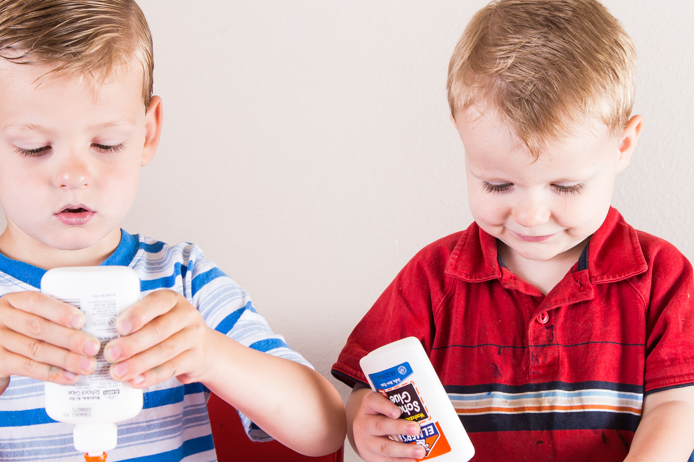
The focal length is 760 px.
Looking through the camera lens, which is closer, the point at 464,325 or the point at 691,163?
the point at 464,325

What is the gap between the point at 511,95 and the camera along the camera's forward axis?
787 mm

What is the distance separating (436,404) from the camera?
0.66 m

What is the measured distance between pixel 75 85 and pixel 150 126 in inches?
5.2

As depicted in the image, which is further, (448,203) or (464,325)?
(448,203)

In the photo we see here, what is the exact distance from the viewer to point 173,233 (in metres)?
1.21

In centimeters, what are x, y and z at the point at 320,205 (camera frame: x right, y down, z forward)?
(-4, -4, 121)

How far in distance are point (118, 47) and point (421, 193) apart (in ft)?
1.88

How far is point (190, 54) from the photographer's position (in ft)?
3.83

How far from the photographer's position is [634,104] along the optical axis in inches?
44.3

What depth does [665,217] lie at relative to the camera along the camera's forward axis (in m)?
1.23

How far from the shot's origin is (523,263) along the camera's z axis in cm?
95

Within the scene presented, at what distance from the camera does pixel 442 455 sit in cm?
66

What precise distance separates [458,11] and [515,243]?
1.55 feet

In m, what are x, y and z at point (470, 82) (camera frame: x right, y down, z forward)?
(0.13, -0.16, 0.82)

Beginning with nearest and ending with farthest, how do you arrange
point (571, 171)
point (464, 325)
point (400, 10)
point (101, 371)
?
point (101, 371) → point (571, 171) → point (464, 325) → point (400, 10)

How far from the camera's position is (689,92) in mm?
1201

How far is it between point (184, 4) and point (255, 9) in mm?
105

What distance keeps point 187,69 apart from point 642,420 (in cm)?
80

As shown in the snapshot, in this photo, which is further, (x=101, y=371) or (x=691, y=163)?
(x=691, y=163)

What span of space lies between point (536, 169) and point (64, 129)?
0.47 metres

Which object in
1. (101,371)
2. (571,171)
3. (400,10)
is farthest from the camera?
(400,10)

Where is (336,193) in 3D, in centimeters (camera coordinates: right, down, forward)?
(-2, -6, 121)
